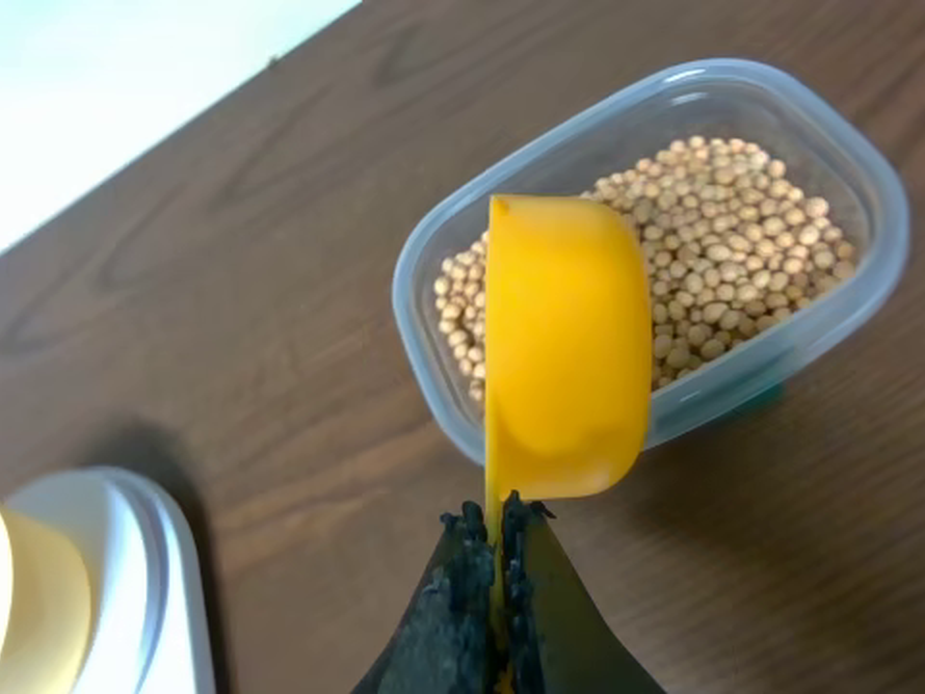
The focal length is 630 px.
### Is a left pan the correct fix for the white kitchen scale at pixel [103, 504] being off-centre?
yes

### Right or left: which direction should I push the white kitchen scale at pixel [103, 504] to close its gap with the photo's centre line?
right

